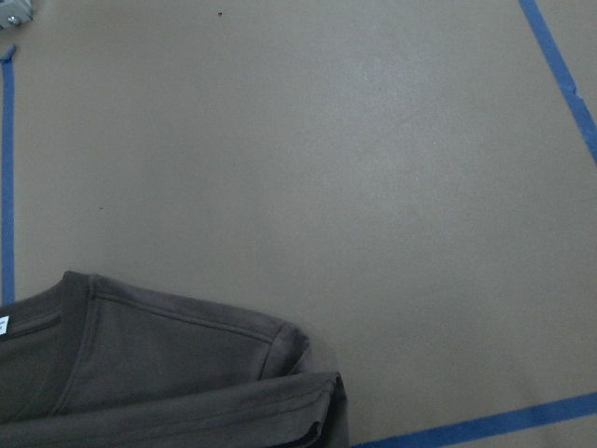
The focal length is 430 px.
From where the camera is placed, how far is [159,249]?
291mm

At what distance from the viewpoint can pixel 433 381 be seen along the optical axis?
0.790 ft

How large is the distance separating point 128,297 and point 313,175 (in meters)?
0.147

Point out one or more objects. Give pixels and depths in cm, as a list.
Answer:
- shirt [168,373]: 26.5 cm

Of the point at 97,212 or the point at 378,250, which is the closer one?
the point at 378,250

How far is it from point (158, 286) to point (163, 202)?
2.31 inches

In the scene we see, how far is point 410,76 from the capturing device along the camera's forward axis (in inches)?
11.78

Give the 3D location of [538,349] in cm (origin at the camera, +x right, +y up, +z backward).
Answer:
(13.1, -7.0, -23.7)

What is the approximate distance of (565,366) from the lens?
232 millimetres

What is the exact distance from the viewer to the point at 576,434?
222 mm

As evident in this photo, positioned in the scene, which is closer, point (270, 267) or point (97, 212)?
point (270, 267)

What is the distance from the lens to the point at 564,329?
23.8cm

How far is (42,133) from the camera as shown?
33.6 cm

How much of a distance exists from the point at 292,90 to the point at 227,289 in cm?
14.9

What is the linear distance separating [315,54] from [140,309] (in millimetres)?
217

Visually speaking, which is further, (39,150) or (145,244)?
(39,150)

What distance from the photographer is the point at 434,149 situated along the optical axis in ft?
0.921

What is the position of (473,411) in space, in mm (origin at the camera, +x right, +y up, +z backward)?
(94, -102, -233)
